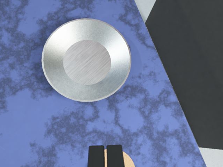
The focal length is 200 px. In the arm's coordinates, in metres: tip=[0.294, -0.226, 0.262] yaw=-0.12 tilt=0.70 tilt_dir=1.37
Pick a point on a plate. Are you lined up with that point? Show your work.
Plate: pixel (86, 60)
Going straight down, the gripper lands at: (95, 141)
Error right in the picture: about -0.014 m
Error up in the picture: about 0.156 m
Picture right, in the arm's axes = (cos(yaw), sin(yaw)) = (cos(-0.12), sin(-0.12)) = (0.993, -0.120)
Picture up, in the arm's axes = (-sin(yaw), cos(yaw)) = (0.120, 0.993)
Move = error right * picture right + error up * picture up = -0.014 * (0.993, -0.120) + 0.156 * (0.120, 0.993) = (0.005, 0.157) m
Target = tip + move = (0.294, -0.226) + (0.005, 0.157) = (0.299, -0.069) m
Length of the move = sqrt(0.005^2 + 0.157^2) = 0.157 m
Lined up (within 0.02 m)? 0.157 >= 0.02, so no
